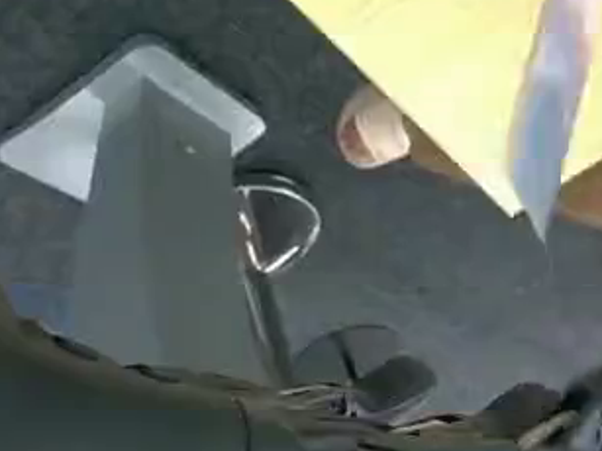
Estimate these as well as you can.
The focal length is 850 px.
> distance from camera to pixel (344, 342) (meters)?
approx. 2.209 meters
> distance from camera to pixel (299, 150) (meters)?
approx. 1.597 meters
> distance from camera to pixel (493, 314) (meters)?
approx. 2.298 meters
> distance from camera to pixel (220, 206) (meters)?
approx. 1.374 meters
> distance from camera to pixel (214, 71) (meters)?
approx. 1.404 meters
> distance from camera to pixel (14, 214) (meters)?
approx. 1.566 meters
